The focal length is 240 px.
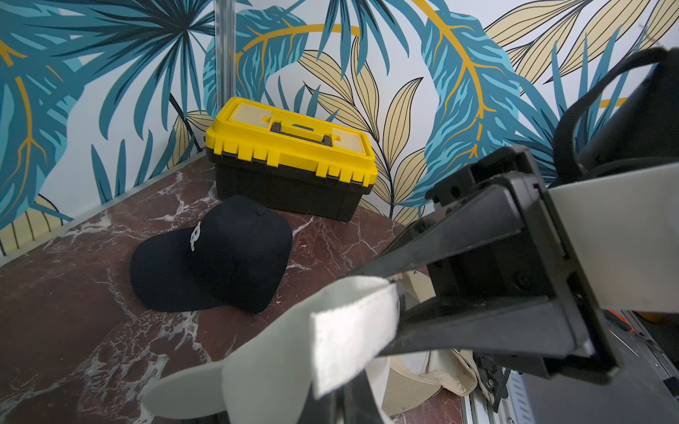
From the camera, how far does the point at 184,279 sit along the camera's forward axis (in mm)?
375

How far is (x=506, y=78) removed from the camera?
0.513 meters

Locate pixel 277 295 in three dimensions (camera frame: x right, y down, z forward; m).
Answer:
(-0.110, 0.142, 0.424)

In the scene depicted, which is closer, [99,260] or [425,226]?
[425,226]

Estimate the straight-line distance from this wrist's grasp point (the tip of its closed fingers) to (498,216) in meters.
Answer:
0.083

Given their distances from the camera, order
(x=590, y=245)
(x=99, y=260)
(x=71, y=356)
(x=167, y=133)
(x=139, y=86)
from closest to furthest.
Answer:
1. (x=590, y=245)
2. (x=71, y=356)
3. (x=99, y=260)
4. (x=139, y=86)
5. (x=167, y=133)

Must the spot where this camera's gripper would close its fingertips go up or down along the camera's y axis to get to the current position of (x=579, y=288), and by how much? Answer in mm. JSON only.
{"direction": "up", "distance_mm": 19}

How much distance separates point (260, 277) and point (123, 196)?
38.1 cm

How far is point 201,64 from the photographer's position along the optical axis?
1.948ft

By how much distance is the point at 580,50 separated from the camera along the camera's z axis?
0.463 m

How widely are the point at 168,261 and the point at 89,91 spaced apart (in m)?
0.299

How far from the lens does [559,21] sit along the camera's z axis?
0.450m

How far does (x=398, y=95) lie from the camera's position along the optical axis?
0.584 m

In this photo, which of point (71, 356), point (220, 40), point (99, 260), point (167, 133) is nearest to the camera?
point (71, 356)

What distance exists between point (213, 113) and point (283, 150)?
1.201 feet

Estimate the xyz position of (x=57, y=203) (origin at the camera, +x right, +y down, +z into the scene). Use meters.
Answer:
(-0.481, -0.013, 0.404)

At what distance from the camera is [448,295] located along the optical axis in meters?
0.141

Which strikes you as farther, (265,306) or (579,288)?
(265,306)

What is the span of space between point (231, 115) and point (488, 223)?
1.661ft

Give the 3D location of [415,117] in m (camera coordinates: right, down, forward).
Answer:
(0.193, -0.221, 0.600)

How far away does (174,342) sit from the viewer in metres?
0.329

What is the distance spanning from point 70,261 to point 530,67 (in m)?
0.894

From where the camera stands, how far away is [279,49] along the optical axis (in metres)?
0.606

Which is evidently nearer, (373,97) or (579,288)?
(579,288)

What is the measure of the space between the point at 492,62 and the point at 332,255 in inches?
20.49

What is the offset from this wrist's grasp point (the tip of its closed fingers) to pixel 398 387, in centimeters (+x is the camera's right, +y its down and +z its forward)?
(8.8, 19.2, 25.5)

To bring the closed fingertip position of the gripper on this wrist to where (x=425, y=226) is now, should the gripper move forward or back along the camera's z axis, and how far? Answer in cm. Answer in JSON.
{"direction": "forward", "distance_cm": 4.6}
